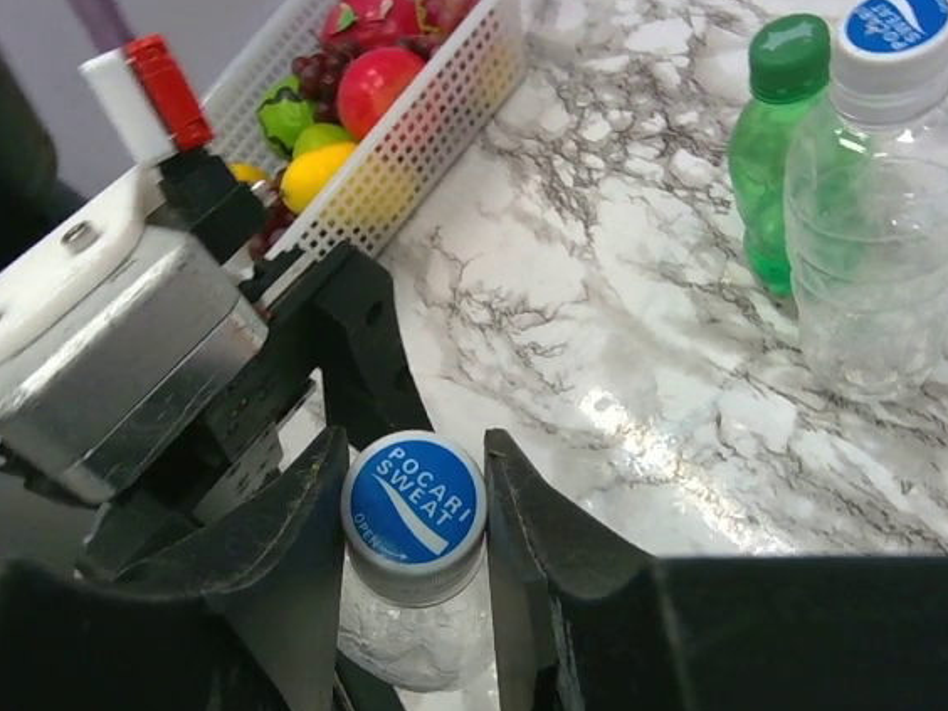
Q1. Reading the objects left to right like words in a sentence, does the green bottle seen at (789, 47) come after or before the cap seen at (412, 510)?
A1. After

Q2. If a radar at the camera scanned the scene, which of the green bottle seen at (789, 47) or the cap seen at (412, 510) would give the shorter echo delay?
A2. The cap

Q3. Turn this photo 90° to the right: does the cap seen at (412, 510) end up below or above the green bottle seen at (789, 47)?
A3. Above

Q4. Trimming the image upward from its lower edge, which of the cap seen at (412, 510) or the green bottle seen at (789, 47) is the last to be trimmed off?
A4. The green bottle

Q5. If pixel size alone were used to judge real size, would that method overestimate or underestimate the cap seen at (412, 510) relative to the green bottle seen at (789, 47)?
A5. Overestimate

